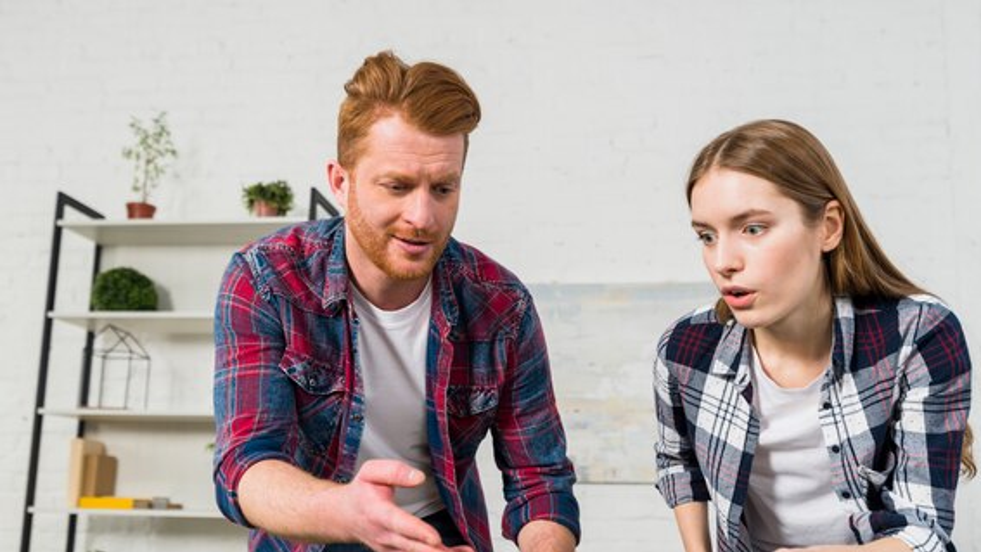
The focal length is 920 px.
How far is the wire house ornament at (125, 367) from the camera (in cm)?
371.3
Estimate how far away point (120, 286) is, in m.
3.467
